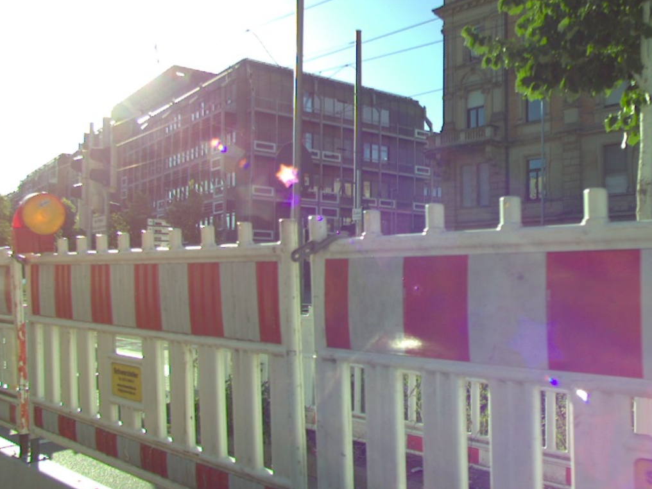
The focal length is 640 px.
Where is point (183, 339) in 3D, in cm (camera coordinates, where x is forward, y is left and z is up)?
(1502, 324, -213)

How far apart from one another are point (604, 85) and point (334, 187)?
206 feet

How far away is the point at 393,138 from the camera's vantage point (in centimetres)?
6952

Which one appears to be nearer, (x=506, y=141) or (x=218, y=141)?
(x=506, y=141)

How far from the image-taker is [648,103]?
4024 millimetres

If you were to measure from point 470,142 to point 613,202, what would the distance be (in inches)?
318

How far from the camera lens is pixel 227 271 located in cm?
6819

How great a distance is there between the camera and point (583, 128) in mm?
29865

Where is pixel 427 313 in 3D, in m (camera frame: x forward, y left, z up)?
(17.44, -2.82, -1.84)

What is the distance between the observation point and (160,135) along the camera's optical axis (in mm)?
77640

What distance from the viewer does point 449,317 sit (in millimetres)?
18095

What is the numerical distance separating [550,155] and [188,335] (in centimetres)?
2201

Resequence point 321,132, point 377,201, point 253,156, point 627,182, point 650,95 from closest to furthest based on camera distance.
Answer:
1. point 650,95
2. point 627,182
3. point 253,156
4. point 321,132
5. point 377,201

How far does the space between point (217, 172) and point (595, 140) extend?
38.8 m

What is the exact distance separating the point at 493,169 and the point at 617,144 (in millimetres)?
6333

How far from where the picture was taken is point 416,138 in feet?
234

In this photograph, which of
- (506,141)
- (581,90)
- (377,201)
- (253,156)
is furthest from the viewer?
(377,201)

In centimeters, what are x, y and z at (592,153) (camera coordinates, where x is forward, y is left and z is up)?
(2957, -1270, 424)

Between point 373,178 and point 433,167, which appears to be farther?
point 373,178

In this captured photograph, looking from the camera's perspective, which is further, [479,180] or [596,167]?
[479,180]

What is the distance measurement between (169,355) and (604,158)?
80.6 ft

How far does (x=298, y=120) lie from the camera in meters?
6.18

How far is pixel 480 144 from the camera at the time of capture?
32.7 m
